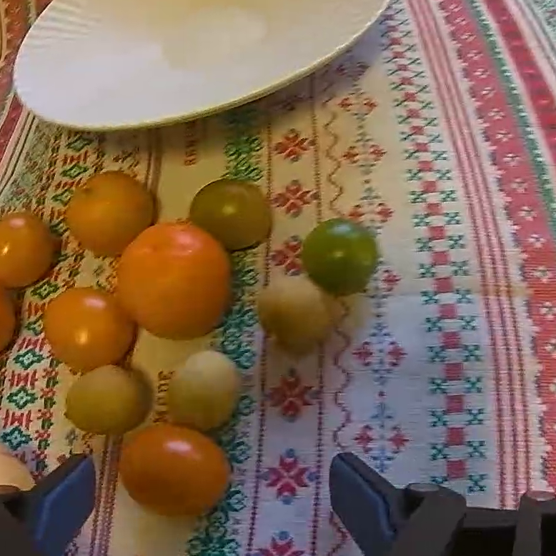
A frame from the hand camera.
Query: Measure the width of the orange tomato located at (172, 276) from the image. Roughly is fine.
Result: approximately 4 cm
Query: Estimate the distance between the camera and the striped blanket located at (554, 133). Roughly is fine.
Result: approximately 19 cm
Query: Find the distance between the orange tomato located at (172, 276) and the camera. Roughly is fine.
Result: approximately 18 cm
